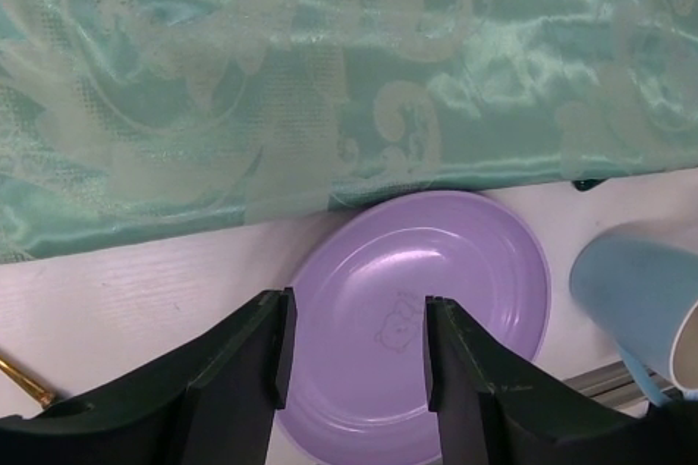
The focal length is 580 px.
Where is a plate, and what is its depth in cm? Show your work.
Pixel: (474, 282)
Endpoints: (294, 442), (511, 211)
Span in the image = √((511 - 294)² + (442 - 211)²) = 317 px
Real span ≈ 19.4 cm
Depth = focal length × real span / span in the image = 580 × 19.4 / 317 = 35.5 cm
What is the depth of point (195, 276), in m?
0.31
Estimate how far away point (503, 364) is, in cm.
9.6
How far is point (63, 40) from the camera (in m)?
0.24
